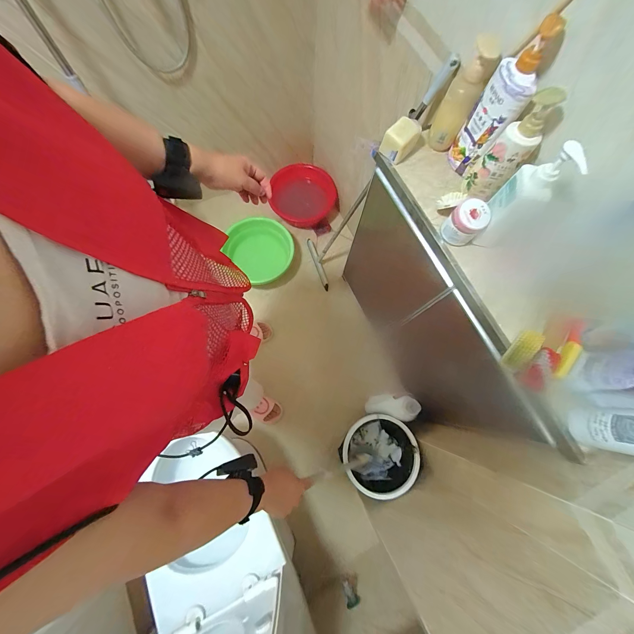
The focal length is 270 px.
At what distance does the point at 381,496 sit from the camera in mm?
949

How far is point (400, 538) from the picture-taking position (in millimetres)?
737

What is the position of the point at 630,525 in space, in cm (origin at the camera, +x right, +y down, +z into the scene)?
(40.7, 27.1, 35.2)

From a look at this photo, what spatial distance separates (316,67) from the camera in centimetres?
117.6

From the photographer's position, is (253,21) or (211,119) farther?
(211,119)

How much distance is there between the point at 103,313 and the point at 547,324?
740mm

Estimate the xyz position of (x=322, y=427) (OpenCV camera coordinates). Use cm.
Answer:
(2.4, 53.4, 131.2)

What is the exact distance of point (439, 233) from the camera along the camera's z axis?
2.038 feet

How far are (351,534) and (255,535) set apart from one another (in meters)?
0.59

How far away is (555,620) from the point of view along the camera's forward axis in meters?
0.41

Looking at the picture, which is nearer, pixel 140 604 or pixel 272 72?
pixel 140 604

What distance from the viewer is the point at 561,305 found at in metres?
0.55

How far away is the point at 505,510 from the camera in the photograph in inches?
25.49

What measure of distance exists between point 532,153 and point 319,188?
1.16 meters

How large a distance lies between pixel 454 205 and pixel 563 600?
2.327ft

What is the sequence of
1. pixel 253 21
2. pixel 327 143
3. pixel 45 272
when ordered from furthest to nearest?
pixel 327 143 → pixel 253 21 → pixel 45 272

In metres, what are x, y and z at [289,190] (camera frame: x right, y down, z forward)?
(-0.152, -0.702, 1.501)

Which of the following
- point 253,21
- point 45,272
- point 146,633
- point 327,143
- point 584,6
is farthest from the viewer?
point 327,143

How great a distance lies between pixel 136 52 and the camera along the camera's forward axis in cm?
88.1

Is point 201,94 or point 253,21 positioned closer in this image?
point 253,21

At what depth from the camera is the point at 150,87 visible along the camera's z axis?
1.02 m

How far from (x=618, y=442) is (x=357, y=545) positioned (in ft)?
3.85

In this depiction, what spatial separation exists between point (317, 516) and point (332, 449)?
1.450 feet
